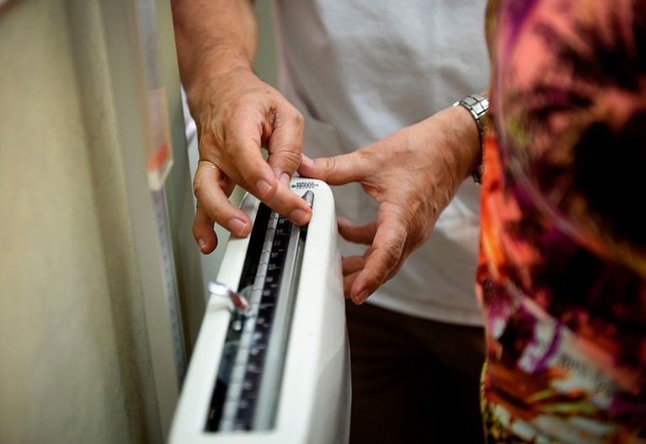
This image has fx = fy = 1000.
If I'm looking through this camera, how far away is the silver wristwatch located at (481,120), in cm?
68.3 centimeters.

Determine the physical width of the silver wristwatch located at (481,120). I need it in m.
0.025 meters.

